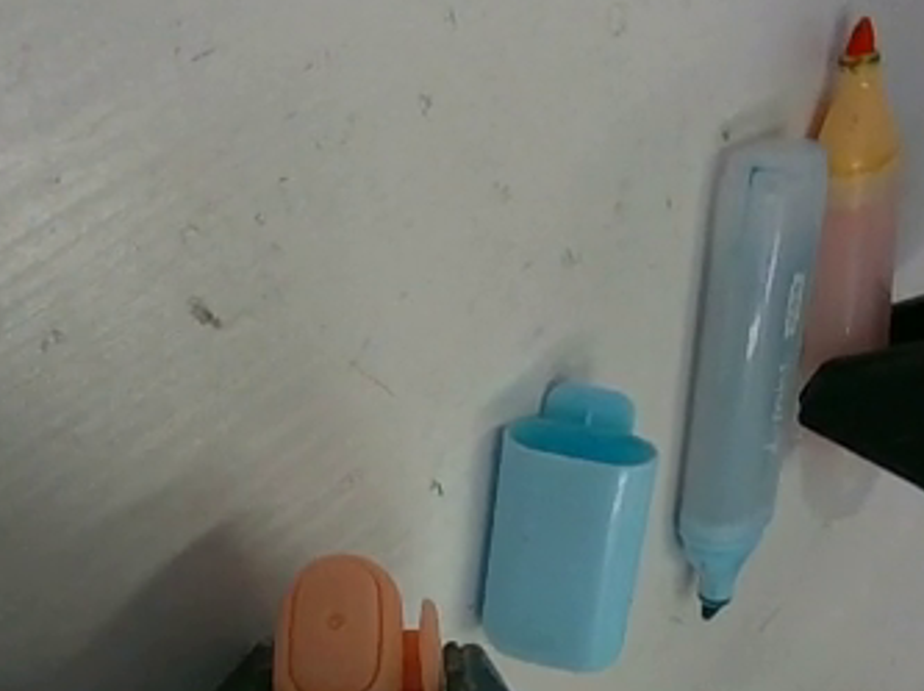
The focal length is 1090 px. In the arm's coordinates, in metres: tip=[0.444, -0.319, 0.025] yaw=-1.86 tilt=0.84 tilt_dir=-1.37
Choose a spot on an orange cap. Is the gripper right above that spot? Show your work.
Orange cap: at (356, 675)
Going straight down, the gripper lands at: (330, 612)
Gap right in the image ≈ -0.019 m (as if seen from straight overhead; perspective puts the point's pixel right of the landing spot)
Gap up in the image ≈ 0.015 m (as if seen from straight overhead; perspective puts the point's pixel below the landing spot)
Image right, in the arm's axes = (cos(yaw), sin(yaw)) = (cos(-1.86), sin(-1.86)) = (-0.285, -0.958)
Image up, in the arm's axes = (-sin(yaw), cos(yaw)) = (0.958, -0.285)
Move = gap right * image right + gap up * image up = -0.019 * (-0.285, -0.958) + 0.015 * (0.958, -0.285) = (0.020, 0.014) m
New position = tip + move = (0.444, -0.319) + (0.020, 0.014) = (0.464, -0.305) m
Length of the move = sqrt(0.020^2 + 0.014^2) = 0.024 m
Lined up (within 0.02 m)? 0.024 >= 0.02, so no
